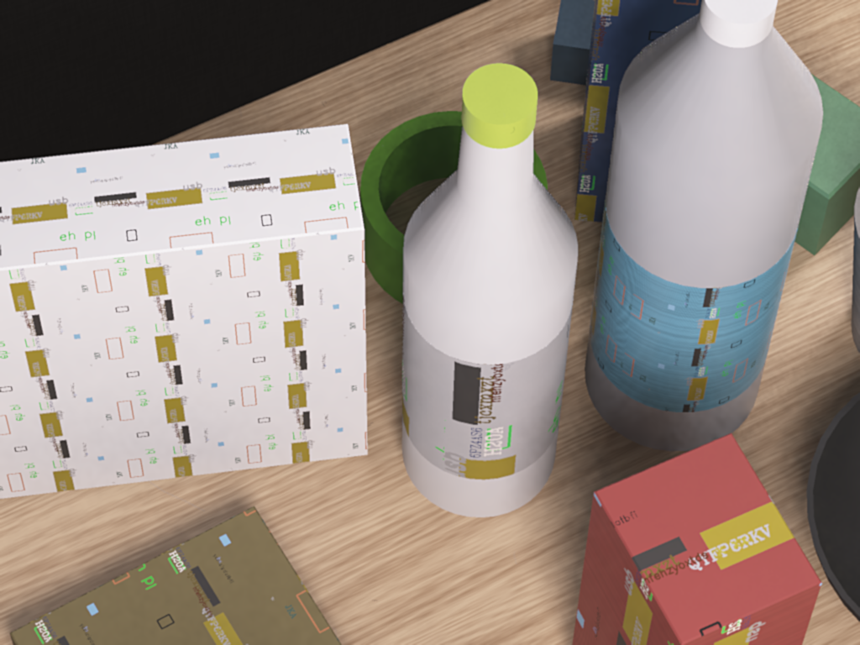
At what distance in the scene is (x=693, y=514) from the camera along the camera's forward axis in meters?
1.119

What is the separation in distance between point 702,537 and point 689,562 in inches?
0.50

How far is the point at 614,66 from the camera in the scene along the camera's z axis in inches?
50.88

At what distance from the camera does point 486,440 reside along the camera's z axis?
125.4 cm

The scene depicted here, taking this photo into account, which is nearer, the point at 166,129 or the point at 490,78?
the point at 490,78

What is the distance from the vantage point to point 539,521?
1.322 metres

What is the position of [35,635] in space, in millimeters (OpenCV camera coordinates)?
(-182, 145, 1255)

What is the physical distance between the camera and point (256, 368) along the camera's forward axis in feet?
4.100

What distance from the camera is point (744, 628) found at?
110.8cm

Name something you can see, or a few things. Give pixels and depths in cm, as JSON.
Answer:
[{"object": "bottle", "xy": [486, 312], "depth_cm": 115.9}]

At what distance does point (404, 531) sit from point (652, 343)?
15.9cm

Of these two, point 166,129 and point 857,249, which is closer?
point 857,249

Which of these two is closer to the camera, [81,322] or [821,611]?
[81,322]

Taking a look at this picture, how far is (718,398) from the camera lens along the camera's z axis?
51.27 inches

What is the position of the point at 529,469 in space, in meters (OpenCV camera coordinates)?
(0.048, 0.070, 1.296)

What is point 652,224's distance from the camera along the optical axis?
3.878ft

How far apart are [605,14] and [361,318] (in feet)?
0.601

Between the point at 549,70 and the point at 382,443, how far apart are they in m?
0.244
